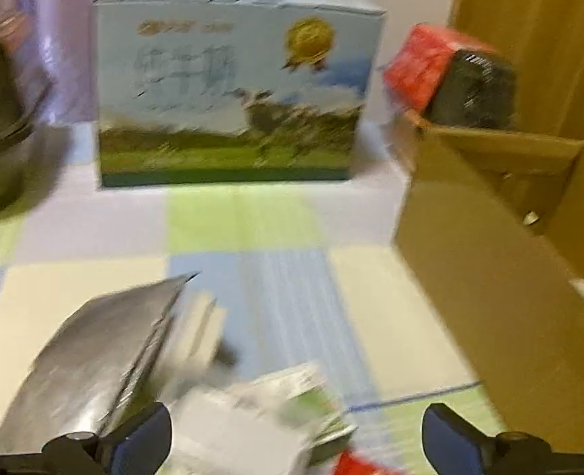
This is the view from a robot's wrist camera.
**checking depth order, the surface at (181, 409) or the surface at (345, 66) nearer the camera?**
the surface at (181, 409)

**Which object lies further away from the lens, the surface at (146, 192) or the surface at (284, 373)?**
the surface at (146, 192)

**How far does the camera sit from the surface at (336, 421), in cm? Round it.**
roughly 29 cm

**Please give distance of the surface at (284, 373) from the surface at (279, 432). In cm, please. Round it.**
roughly 4 cm

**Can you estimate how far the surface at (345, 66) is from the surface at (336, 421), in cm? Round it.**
roughly 34 cm

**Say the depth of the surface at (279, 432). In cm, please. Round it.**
roughly 27 cm

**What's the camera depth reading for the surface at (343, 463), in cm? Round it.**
roughly 27 cm

